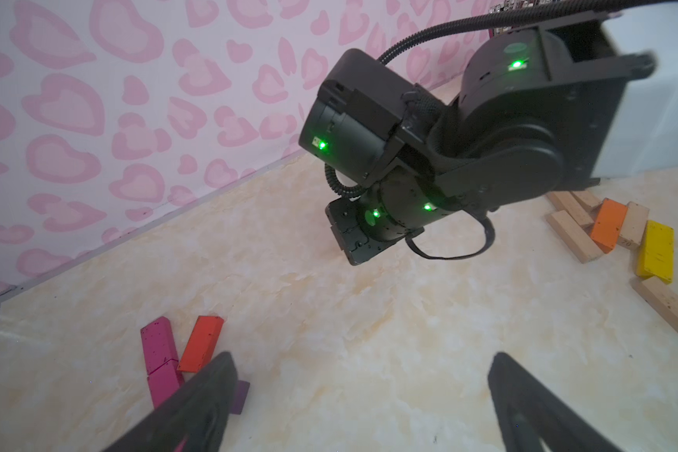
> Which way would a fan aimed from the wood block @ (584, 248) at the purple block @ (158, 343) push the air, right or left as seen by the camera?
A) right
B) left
B
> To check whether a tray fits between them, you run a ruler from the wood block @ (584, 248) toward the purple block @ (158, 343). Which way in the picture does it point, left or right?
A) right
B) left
B
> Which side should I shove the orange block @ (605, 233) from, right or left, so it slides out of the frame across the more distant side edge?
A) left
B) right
B
